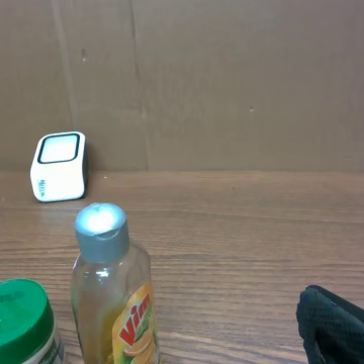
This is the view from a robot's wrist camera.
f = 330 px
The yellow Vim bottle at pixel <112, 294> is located 4.1 in from the end effector's fingertips.
